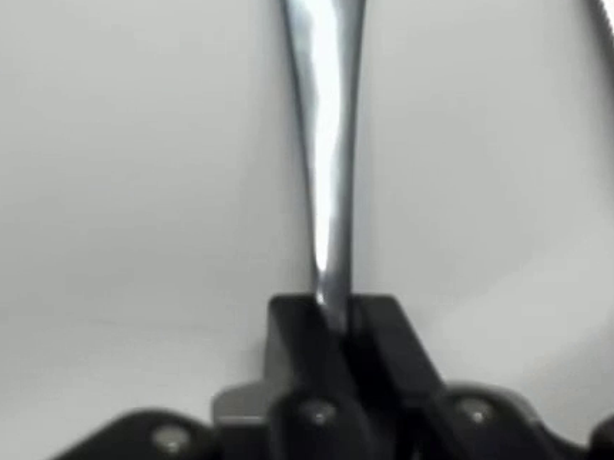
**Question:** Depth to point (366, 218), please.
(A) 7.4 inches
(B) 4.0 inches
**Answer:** (A)

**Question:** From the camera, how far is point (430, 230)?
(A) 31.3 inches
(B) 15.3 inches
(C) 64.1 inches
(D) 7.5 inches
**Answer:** (D)

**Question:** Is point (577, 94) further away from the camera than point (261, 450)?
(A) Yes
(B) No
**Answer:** (A)

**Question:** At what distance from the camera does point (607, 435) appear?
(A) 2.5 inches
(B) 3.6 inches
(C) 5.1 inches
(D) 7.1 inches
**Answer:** (C)

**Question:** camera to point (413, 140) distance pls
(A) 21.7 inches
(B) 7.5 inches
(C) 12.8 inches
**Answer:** (B)

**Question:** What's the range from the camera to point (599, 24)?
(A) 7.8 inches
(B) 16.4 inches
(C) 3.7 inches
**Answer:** (A)

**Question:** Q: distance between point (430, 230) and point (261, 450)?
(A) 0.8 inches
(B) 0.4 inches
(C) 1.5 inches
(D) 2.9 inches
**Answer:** (D)

